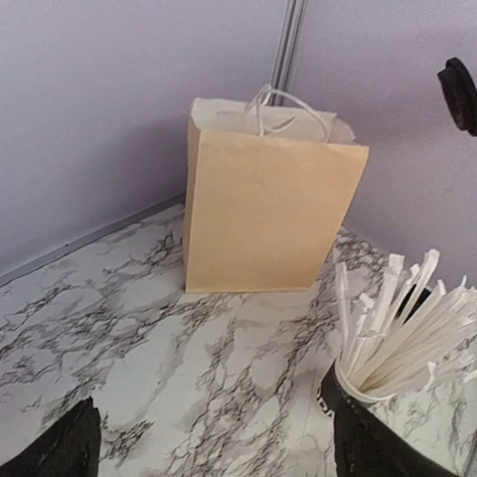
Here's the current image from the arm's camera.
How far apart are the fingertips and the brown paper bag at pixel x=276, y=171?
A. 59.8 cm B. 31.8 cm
B.
